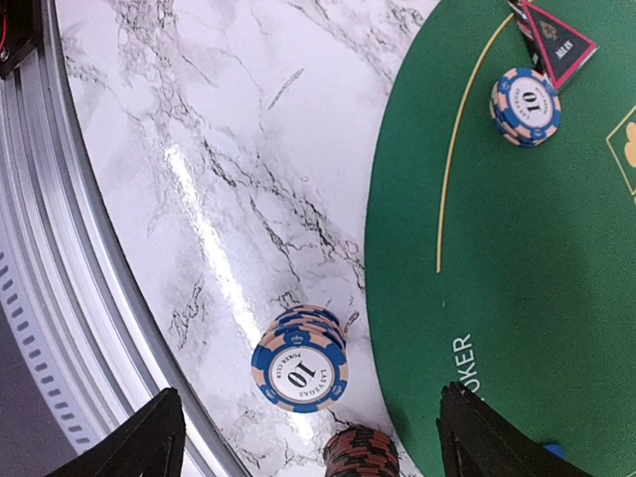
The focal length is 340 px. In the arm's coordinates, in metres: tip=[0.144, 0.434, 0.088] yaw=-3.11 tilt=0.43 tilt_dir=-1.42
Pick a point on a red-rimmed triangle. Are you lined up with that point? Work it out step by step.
Red-rimmed triangle: pixel (566, 49)
Going straight down, the gripper lands at: (318, 358)
Error right in the picture ≈ 0.150 m
Error up in the picture ≈ 0.158 m
Picture right, in the arm's axes = (cos(yaw), sin(yaw)) = (cos(-3.11), sin(-3.11)) = (-1.000, -0.032)
Picture up, in the arm's axes = (-sin(yaw), cos(yaw)) = (0.032, -1.000)
Move = error right * picture right + error up * picture up = 0.150 * (-1.000, -0.032) + 0.158 * (0.032, -1.000) = (-0.145, -0.163) m
Target = tip + move = (0.144, 0.434) + (-0.145, -0.163) = (-0.001, 0.271) m
Distance to move = sqrt((-0.145)^2 + (-0.163)^2) = 0.218 m
Lined up (within 0.02 m)? 0.218 >= 0.02, so no
